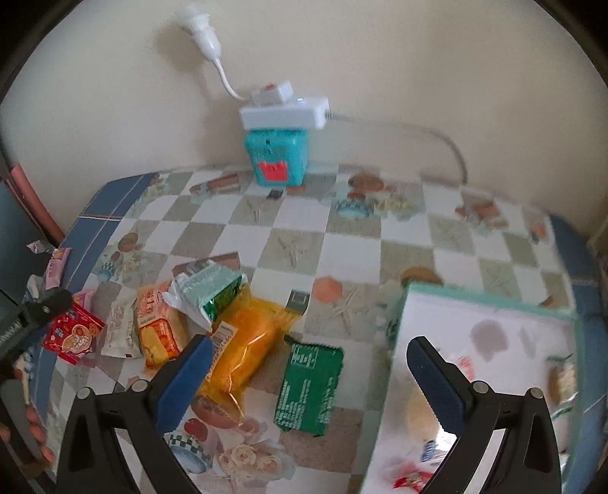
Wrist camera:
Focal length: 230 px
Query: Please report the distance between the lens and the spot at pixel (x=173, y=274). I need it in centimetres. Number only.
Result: 25.9
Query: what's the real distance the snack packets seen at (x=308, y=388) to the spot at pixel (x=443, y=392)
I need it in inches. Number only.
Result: 4.6
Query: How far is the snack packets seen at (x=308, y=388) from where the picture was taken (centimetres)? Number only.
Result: 16.1
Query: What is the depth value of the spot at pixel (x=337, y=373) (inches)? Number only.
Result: 6.6
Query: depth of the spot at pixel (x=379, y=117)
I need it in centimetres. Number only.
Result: 27.4
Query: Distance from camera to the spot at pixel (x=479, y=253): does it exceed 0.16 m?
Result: yes
